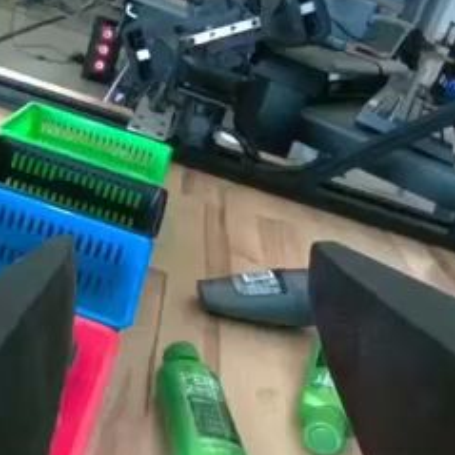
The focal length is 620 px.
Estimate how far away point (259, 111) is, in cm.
108.8
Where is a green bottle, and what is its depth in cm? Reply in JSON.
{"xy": [206, 446], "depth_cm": 31.0}
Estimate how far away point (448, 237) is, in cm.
80.8
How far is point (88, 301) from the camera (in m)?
0.460
